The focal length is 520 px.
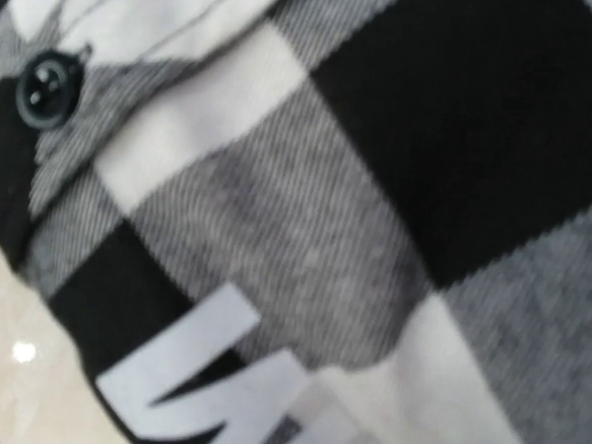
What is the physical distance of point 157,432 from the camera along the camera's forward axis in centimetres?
7.9

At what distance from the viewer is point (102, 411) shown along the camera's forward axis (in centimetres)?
14.1

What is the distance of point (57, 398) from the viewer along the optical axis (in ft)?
0.50

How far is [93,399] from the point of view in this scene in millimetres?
143

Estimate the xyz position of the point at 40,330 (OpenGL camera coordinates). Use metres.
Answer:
(-0.084, -0.036, -0.159)

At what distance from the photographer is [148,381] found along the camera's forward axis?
3.12 inches

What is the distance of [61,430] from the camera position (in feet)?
0.49

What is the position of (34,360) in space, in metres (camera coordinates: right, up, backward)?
(-0.088, -0.046, -0.159)

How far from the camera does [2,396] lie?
0.545 feet

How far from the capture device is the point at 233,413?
77mm

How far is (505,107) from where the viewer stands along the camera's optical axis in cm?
7.3

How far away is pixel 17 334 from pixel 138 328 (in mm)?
113

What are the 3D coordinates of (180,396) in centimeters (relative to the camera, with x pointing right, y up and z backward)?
(-1.8, -2.7, -7.8)
